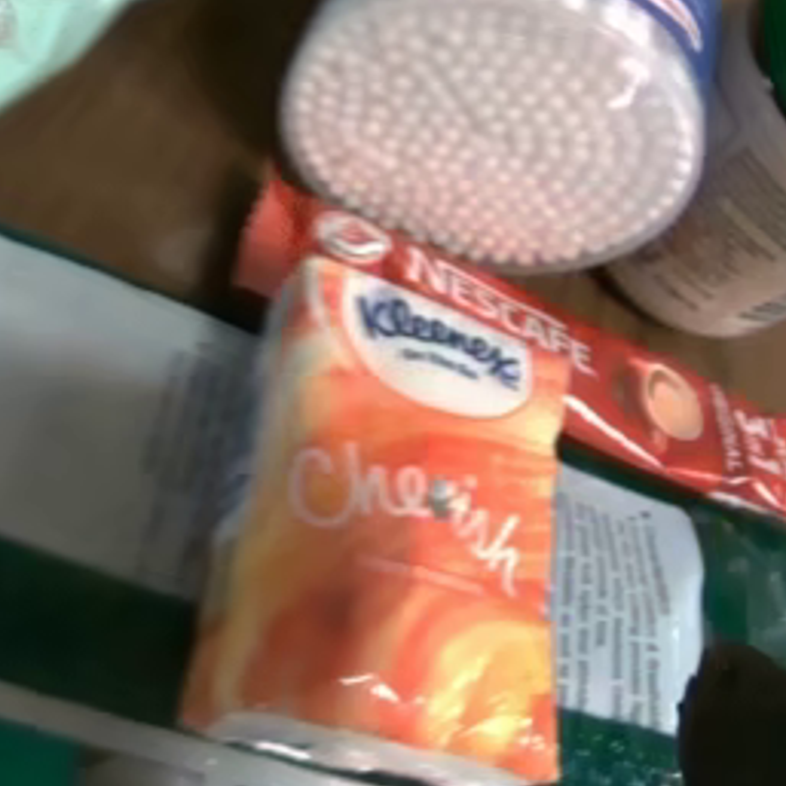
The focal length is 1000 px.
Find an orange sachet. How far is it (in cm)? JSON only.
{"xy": [374, 659], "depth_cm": 13.3}
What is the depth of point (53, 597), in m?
0.146
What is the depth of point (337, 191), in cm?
19.4
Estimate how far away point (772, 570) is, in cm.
21.6
